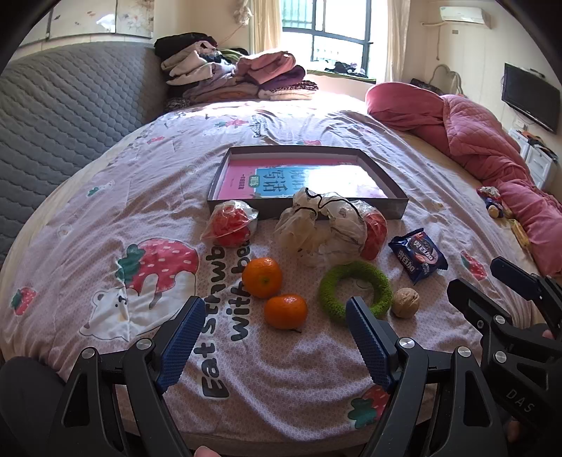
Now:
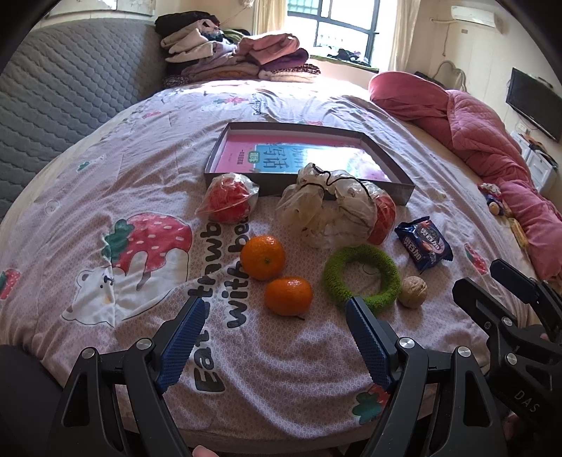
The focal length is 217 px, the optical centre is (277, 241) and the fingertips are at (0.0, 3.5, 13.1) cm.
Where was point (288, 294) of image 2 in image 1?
[283, 310]
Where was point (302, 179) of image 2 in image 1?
[296, 203]
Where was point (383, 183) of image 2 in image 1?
[376, 200]
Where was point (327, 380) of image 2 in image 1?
[321, 387]
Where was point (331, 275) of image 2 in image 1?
[324, 291]
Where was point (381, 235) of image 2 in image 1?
[373, 251]
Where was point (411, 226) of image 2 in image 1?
[404, 240]
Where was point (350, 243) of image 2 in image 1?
[343, 260]
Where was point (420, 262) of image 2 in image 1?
[413, 273]
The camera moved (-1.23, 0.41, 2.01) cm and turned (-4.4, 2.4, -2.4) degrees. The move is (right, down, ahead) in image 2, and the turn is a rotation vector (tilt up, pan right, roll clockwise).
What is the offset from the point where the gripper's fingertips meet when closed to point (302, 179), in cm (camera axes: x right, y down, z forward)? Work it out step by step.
Same point in image 1: (296, 203)
Lens distortion: too large to triangulate
Estimated depth ≈ 20.7 cm
Right of the camera ≈ 2.5 cm
Down from the camera ≈ -6.1 cm
Offset = (right, down, depth) − fingertips = (2.5, -6.1, 20.7) − (0.0, 3.5, 13.1) = (2.5, -9.6, 7.6) cm
Is that point where the fingertips would close? no
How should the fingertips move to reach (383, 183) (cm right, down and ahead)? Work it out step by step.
Same point in image 1: (376, 200)
Lens distortion: too large to triangulate
Estimated depth ≈ 26.7 cm
Right of the camera ≈ 14.6 cm
Down from the camera ≈ -7.9 cm
Offset = (right, down, depth) − fingertips = (14.6, -7.9, 26.7) − (0.0, 3.5, 13.1) = (14.6, -11.4, 13.6) cm
Is that point where the fingertips would close? no
